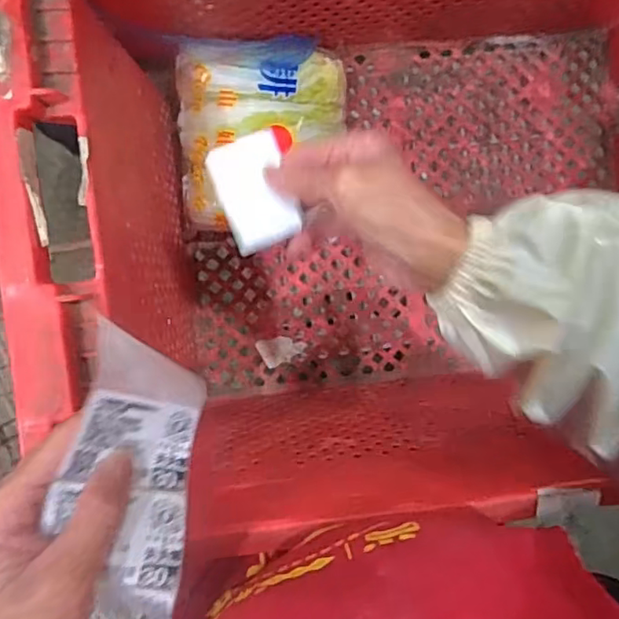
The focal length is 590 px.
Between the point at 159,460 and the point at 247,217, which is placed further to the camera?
the point at 247,217

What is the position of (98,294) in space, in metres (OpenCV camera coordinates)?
(-0.122, -0.008, 0.343)

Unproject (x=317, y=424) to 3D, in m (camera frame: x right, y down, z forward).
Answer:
(0.007, 0.103, 0.527)

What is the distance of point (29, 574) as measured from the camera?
222 millimetres

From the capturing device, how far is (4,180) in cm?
31.9

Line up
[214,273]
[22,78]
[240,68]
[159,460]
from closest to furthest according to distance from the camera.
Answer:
[159,460]
[22,78]
[240,68]
[214,273]

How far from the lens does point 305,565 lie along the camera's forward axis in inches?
11.22

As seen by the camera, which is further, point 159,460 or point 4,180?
point 4,180

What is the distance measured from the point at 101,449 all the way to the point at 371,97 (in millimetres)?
518

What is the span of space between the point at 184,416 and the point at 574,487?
0.799 feet

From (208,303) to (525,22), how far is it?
0.459m

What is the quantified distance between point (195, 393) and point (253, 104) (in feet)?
1.159

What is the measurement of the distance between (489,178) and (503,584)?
1.748 feet

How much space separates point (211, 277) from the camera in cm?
63.2

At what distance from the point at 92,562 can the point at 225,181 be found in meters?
0.210

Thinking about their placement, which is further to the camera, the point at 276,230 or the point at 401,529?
the point at 276,230

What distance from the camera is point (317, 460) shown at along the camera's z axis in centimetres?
43.5

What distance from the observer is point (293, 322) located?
647 mm

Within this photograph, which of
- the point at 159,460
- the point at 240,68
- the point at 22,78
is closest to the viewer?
the point at 159,460

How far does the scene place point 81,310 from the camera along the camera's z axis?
343mm

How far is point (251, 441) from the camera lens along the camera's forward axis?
49.1cm

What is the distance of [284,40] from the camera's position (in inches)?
21.55

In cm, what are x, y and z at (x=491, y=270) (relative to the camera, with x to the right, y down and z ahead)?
(8.9, -1.9, 29.0)
